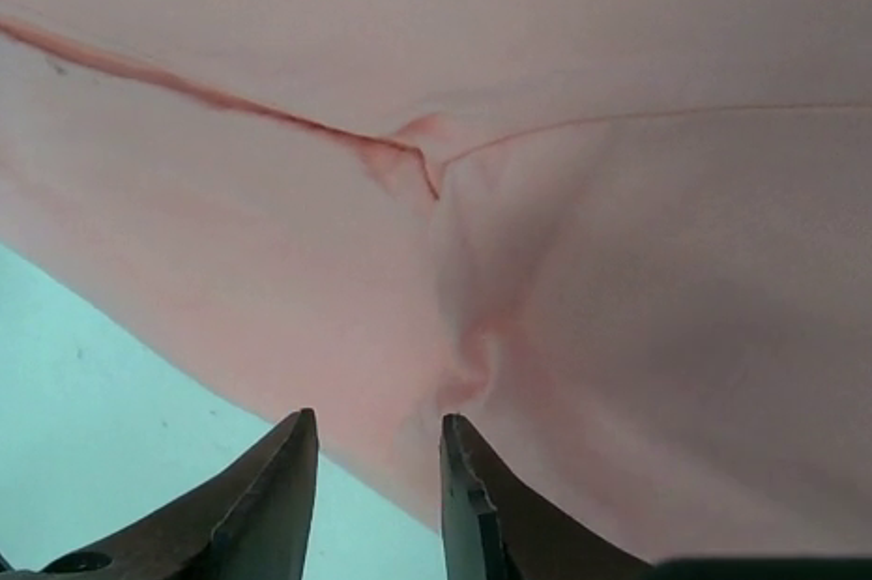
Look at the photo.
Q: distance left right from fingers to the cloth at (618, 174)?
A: Right 5.2 cm
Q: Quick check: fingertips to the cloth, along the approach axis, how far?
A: Approximately 4.9 cm
